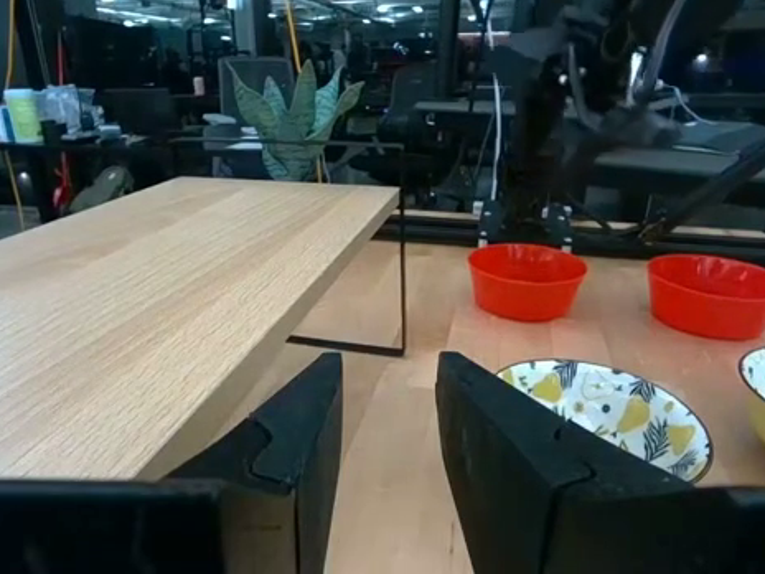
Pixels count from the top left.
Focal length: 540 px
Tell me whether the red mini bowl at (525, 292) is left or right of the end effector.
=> right
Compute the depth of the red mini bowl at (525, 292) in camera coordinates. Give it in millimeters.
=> 523
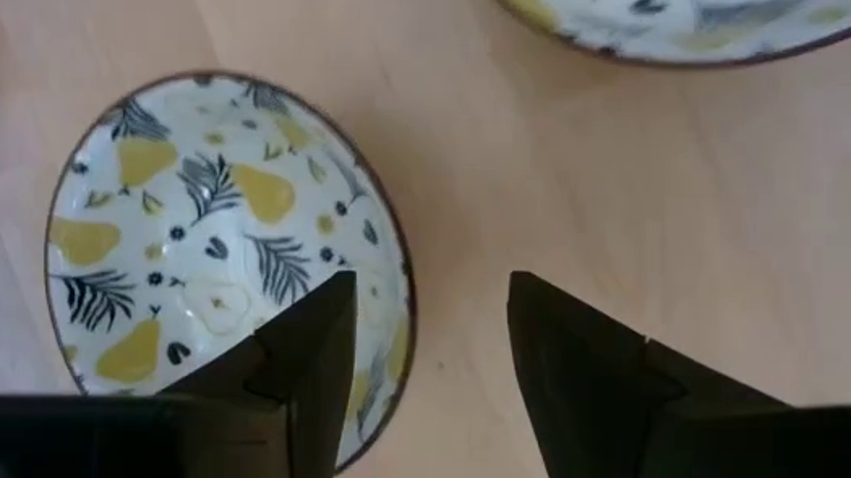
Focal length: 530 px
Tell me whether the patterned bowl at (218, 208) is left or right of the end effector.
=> left
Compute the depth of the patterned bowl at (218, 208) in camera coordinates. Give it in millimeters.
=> 192
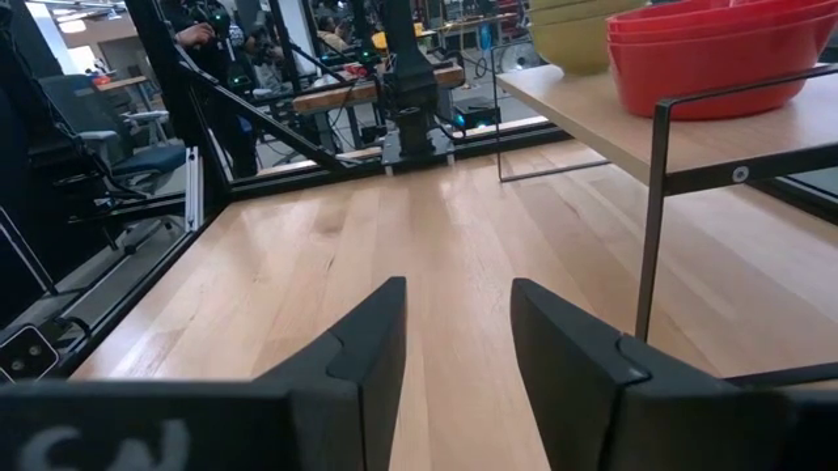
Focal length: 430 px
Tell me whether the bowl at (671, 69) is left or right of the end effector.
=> right
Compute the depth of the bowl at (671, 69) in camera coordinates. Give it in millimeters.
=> 234
